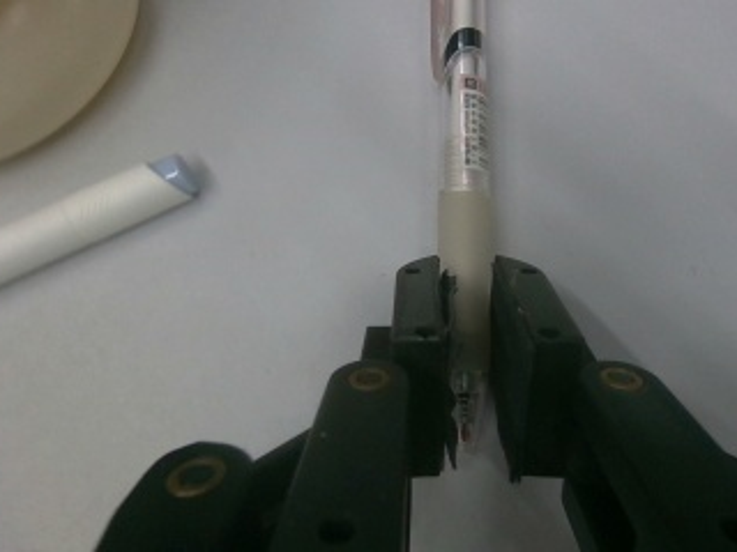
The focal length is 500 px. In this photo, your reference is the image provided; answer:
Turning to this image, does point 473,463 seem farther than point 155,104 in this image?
No

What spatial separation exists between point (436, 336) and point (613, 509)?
3.2cm

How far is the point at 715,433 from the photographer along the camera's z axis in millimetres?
95

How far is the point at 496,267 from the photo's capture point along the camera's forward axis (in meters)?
0.090

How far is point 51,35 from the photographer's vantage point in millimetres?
123

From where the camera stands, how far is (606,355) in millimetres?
103

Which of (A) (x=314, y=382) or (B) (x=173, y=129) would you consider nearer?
(A) (x=314, y=382)

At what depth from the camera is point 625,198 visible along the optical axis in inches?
4.41

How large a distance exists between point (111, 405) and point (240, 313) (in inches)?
1.39

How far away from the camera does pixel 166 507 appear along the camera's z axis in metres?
0.054

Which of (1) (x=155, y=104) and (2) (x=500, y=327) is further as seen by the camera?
(1) (x=155, y=104)

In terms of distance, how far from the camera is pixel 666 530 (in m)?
0.043

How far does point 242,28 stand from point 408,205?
0.075 m

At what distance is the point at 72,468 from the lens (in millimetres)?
117

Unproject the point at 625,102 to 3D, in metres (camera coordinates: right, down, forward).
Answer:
(0.064, -0.044, 0.119)

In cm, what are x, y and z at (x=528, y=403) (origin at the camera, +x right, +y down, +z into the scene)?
(2.3, 1.8, 7.0)

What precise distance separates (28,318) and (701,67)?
0.586ft
